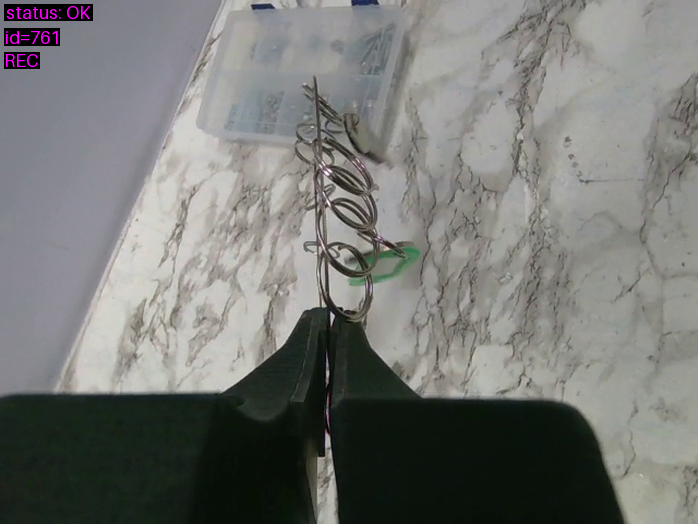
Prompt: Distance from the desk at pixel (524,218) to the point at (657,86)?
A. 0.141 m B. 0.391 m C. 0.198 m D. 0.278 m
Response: A. 0.141 m

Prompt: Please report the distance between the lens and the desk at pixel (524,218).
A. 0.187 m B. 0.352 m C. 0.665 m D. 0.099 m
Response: B. 0.352 m

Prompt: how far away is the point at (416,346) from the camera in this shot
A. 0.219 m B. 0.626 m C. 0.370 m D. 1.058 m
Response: C. 0.370 m

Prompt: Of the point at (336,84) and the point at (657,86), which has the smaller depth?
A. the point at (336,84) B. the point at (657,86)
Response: B. the point at (657,86)

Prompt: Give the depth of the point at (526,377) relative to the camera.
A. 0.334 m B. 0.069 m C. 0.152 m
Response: A. 0.334 m

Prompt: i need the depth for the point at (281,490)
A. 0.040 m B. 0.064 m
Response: B. 0.064 m

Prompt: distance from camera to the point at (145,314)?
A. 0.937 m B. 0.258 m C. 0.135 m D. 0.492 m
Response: D. 0.492 m

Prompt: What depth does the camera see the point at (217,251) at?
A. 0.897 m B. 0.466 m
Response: B. 0.466 m

